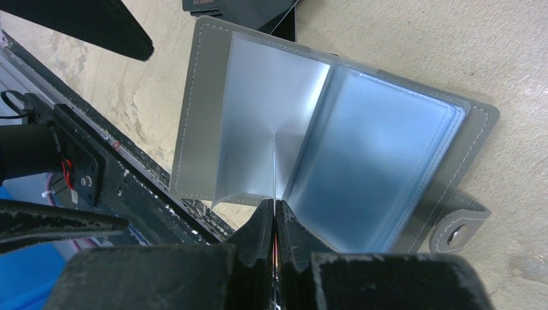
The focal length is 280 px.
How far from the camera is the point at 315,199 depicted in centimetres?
16.7

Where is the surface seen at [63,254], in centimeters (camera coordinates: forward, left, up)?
(43.7, 34.1, -15.0)

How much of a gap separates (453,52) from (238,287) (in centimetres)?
14.4

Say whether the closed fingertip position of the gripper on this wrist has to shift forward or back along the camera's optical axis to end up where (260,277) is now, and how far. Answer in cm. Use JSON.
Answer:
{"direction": "back", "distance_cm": 10.4}

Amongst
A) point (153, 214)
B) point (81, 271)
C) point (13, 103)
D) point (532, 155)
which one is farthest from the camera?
point (13, 103)

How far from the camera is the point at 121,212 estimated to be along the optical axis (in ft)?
1.043

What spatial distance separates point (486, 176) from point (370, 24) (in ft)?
0.313

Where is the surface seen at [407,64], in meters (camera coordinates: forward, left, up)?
(0.142, -0.065, 0.048)

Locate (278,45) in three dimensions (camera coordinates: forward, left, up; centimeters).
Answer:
(14.4, 0.1, 5.8)

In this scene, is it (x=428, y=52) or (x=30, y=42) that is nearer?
(x=428, y=52)

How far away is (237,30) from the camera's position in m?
0.137

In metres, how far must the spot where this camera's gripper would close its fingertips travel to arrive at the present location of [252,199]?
0.036

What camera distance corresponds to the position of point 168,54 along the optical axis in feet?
0.772

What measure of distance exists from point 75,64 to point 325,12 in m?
0.312

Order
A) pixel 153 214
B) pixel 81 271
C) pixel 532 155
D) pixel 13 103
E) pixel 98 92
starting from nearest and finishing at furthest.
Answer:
pixel 81 271, pixel 532 155, pixel 153 214, pixel 98 92, pixel 13 103

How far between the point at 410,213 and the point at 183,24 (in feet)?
0.689

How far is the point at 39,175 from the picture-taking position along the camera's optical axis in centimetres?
42.5

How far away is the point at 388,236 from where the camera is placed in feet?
0.484

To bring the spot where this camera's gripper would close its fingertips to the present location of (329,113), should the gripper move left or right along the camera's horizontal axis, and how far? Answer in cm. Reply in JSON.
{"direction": "right", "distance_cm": 3.0}

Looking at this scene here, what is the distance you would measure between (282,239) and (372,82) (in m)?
0.098

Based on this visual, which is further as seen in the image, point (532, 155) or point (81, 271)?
point (532, 155)

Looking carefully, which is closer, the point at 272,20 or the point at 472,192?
the point at 472,192

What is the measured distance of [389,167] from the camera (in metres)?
0.143

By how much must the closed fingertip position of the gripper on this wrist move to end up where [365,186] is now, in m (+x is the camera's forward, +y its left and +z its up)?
(0.002, -0.048, 0.011)

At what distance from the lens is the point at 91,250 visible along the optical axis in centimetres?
3.3

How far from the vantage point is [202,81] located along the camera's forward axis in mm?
143

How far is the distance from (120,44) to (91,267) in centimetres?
14.3
